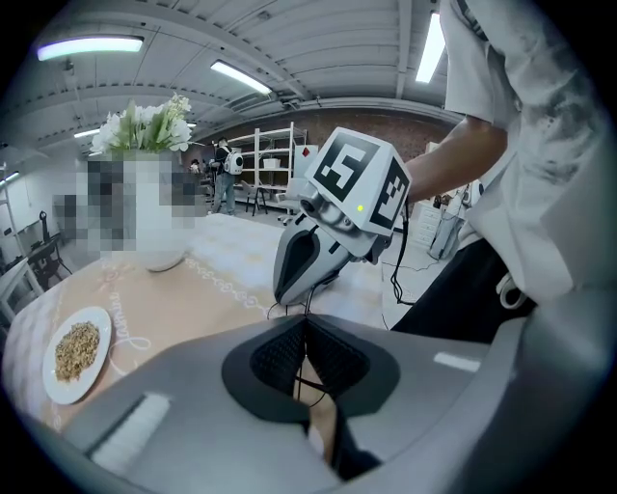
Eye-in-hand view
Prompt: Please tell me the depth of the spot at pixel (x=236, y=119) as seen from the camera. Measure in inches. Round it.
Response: 130

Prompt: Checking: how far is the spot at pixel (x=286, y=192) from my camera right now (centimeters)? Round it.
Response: 284

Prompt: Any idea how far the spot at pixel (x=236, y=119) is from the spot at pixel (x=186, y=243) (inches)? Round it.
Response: 198

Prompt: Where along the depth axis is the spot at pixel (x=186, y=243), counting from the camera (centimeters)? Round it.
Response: 30

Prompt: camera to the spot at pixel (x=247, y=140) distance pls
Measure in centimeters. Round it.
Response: 327

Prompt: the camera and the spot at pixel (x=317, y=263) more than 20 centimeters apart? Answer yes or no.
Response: No

